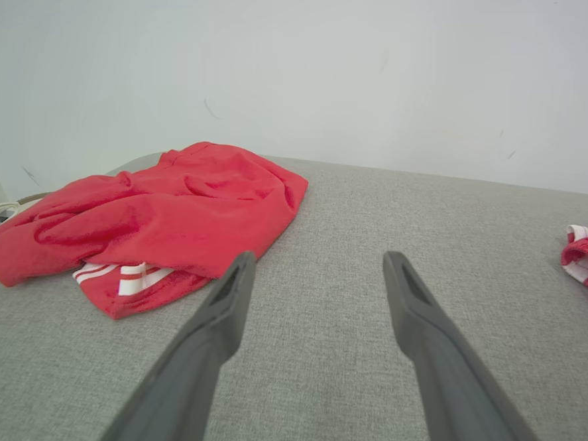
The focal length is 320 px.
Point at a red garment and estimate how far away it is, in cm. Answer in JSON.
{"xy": [174, 216], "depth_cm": 22.0}
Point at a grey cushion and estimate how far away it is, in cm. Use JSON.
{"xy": [18, 369], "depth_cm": 17.1}
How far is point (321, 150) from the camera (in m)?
0.601
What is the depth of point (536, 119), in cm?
53.7
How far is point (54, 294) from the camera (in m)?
0.212
